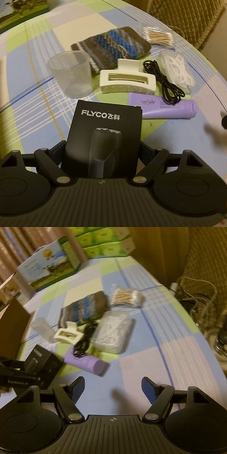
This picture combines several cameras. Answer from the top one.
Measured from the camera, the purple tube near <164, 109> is 17.9 centimeters away.
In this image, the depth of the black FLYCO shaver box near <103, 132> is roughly 12.4 centimeters.
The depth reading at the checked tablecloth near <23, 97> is 19.4 centimeters.
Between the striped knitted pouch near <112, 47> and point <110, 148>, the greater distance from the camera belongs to the striped knitted pouch near <112, 47>.
